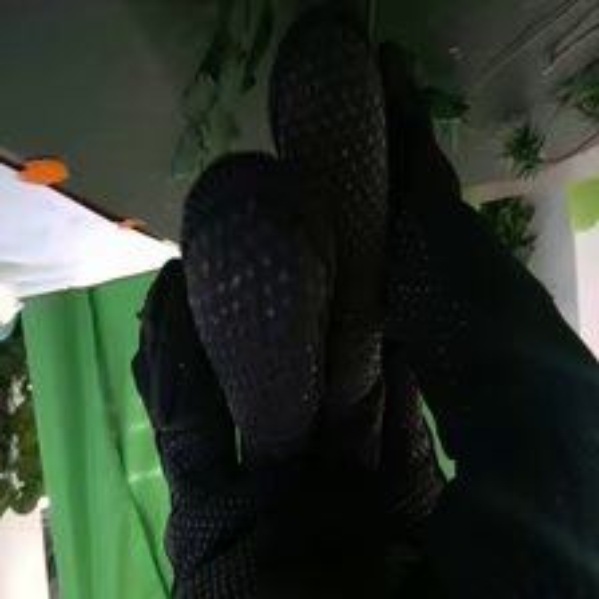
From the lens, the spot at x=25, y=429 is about 93.1 inches away.
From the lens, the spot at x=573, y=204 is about 90.6 inches away.
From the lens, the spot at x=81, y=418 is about 48.6 inches away.
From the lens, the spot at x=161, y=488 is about 51.0 inches away.
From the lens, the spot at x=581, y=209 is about 89.6 inches away.
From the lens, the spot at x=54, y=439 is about 47.8 inches away.
